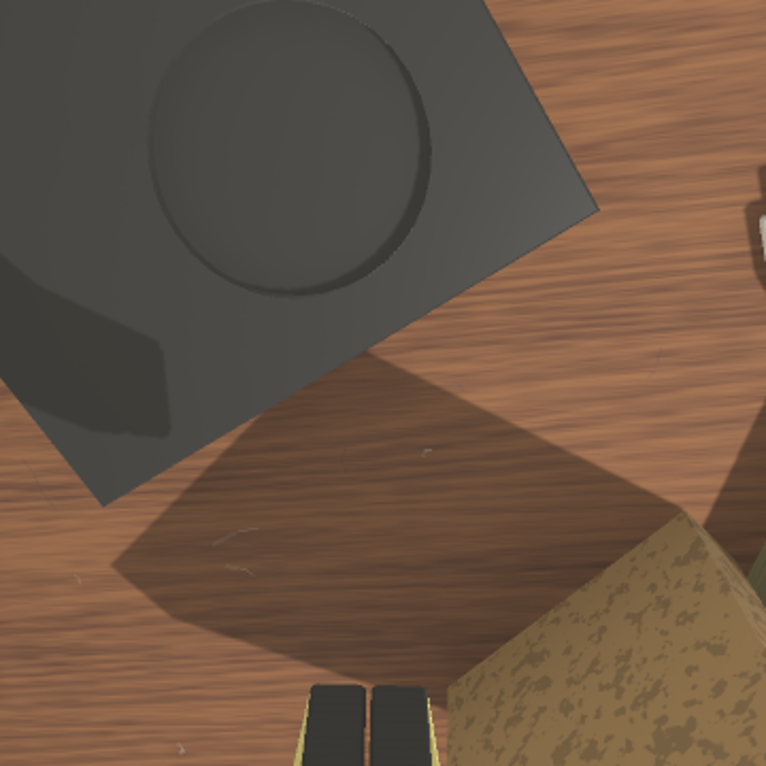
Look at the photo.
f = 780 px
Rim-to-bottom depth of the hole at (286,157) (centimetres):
0.3
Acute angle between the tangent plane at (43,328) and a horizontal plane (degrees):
0
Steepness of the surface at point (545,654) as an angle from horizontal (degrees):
90
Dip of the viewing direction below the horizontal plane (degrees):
70
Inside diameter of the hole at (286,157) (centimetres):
5.5
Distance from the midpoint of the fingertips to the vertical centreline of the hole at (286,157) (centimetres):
7.7
